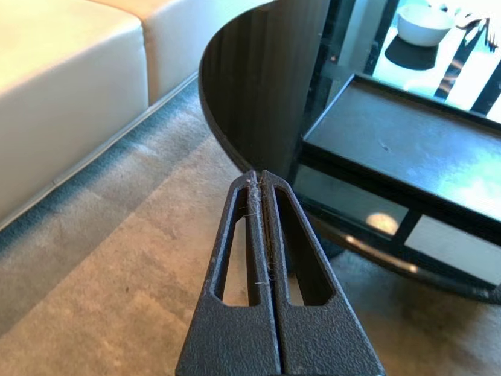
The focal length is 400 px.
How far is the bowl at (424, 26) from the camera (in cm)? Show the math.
Physical span: about 10.4 cm
Edge pixels: (398, 19), (447, 32)
Apparent span = sqrt((447 - 398)^2 + (32 - 19)^2) = 51 px
Distance = focal length * physical span / apparent span = 400 * 10.4 / 51 = 81.6 cm
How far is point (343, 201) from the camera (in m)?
0.518
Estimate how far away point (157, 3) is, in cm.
102.9
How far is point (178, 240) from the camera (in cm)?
102.5
